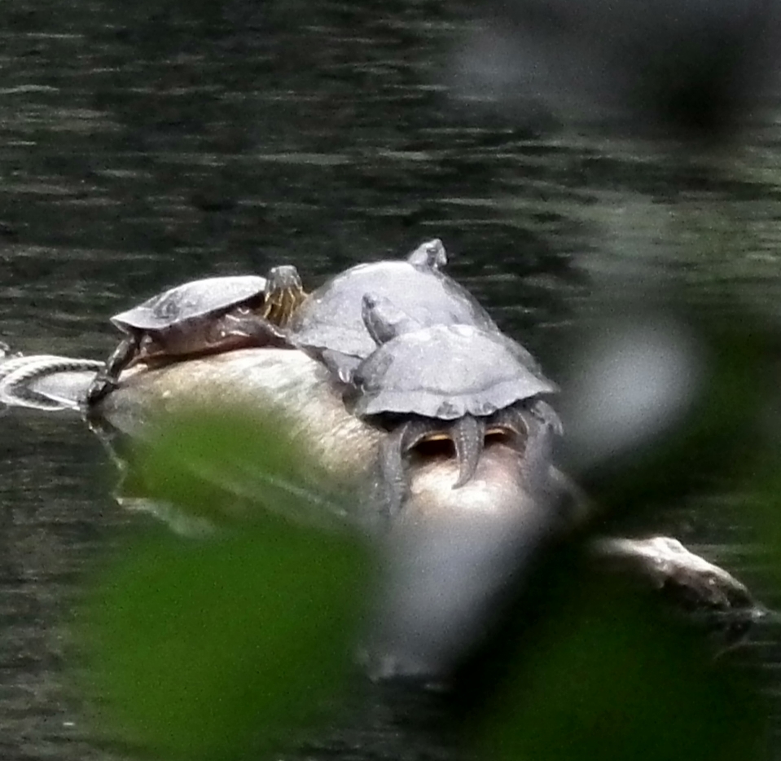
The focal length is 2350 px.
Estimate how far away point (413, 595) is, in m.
0.75
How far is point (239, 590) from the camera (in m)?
0.75
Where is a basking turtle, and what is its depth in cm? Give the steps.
Position in the image: (203, 321)
Endpoints: (87, 393), (300, 287)
Span in the image = √((300 - 87)² + (393 - 287)²) = 238 px
True span ≈ 20.0 cm
Distance = focal length · true span / span in the image = 2350 · 20.0 / 238 = 197.5 cm
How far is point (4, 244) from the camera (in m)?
2.56
